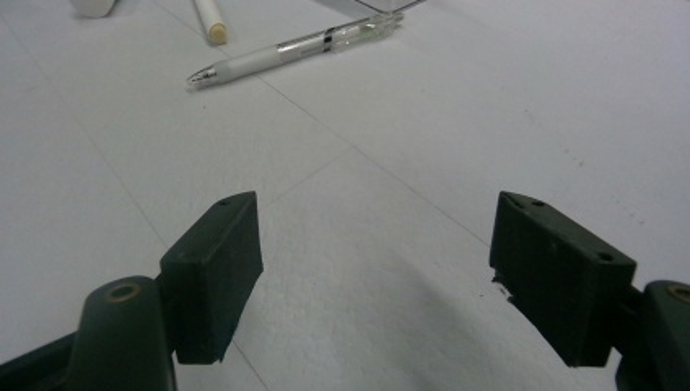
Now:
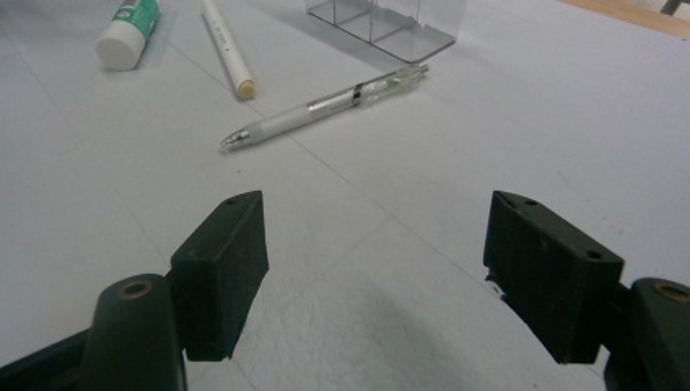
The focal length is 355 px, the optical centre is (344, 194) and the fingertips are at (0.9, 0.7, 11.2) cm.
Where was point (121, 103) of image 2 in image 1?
[91, 47]
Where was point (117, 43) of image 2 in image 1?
out of view
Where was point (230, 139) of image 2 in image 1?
[197, 76]
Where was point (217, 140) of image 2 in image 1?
[184, 78]
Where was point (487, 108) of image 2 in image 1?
[459, 54]
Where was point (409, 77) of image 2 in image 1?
[382, 23]
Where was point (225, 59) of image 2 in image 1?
[198, 4]
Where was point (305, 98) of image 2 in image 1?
[276, 41]
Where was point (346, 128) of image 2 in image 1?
[317, 72]
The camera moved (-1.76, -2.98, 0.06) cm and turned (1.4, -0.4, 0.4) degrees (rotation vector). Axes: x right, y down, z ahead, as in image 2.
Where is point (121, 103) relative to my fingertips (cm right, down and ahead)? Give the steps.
In image 1: (91, 47)
Lens distortion: small
With the camera's turn undone = (91, 47) rotated by (-1.4, 0.4, -0.4) degrees = (96, 59)
Parallax in y = 59 − 103 = -44 px
Pixels from centre = 59 − 194 = -135 px
Depth = (focal length × move down − pixels from centre × move ahead) / parallax = (355 × (-2.98) − (-135) × 0.06) / (-44) = (-1057.9 − (-8.1)) / (-44) = -1049.8 / (-44) = 23.9 cm
Right of the camera ≈ -15.2 cm
Down from the camera ≈ -6.2 cm
From the fingertips = (right, down, depth) − fingertips = (-15.2, -6.2, 23.9) − (0.9, 0.7, 11.2) = (-16.1, -6.9, 12.7) cm
Between the fingers? no
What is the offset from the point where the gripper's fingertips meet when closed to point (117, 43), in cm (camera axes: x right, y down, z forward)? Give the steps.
In image 1: out of view, so can't triangulate
Depth by eye ≈ 24.1 cm
Right of the camera ≈ -15.5 cm
Down from the camera ≈ -10.4 cm
From the fingertips = (right, down, depth) − fingertips = (-15.5, -10.4, 24.1) − (0.9, 0.7, 11.2) = (-16.4, -11.1, 12.9) cm
Between the fingers? no
